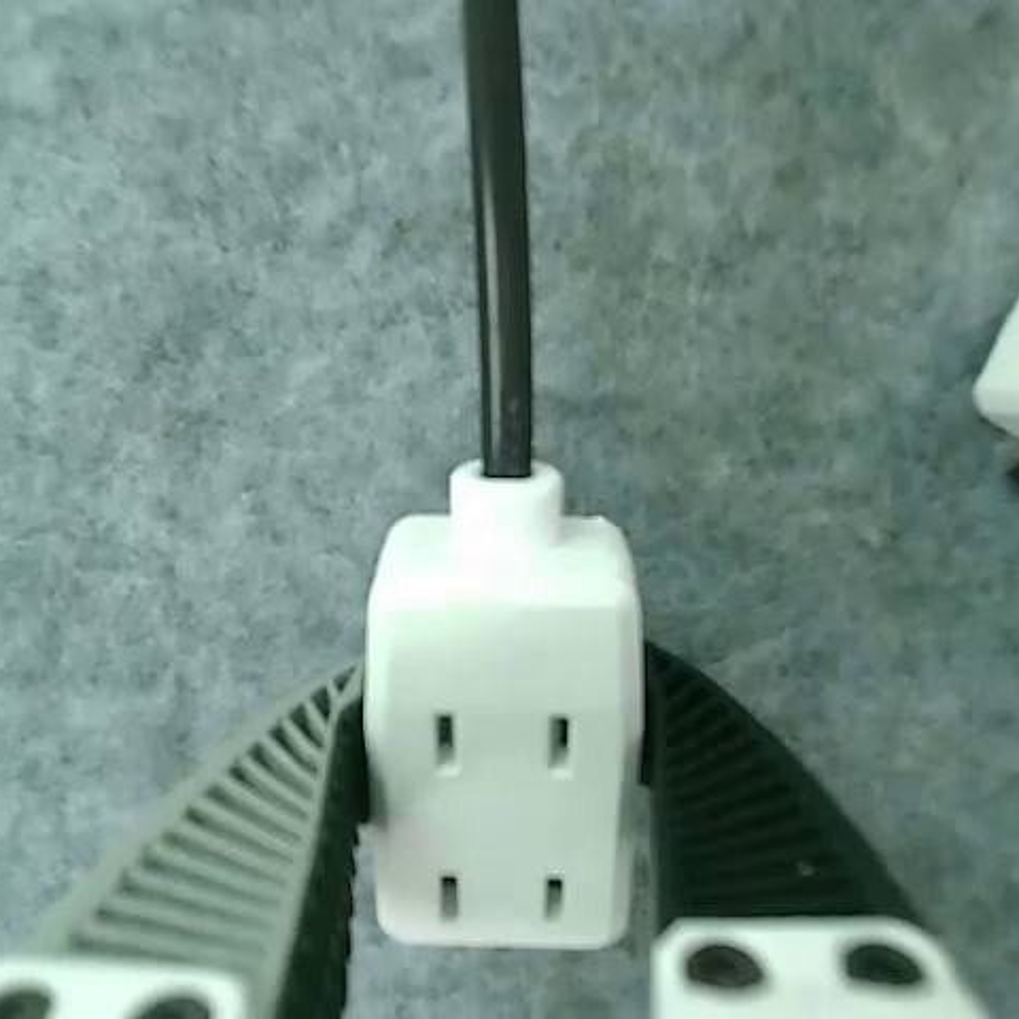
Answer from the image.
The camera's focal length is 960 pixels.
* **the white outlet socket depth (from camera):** 4 in.
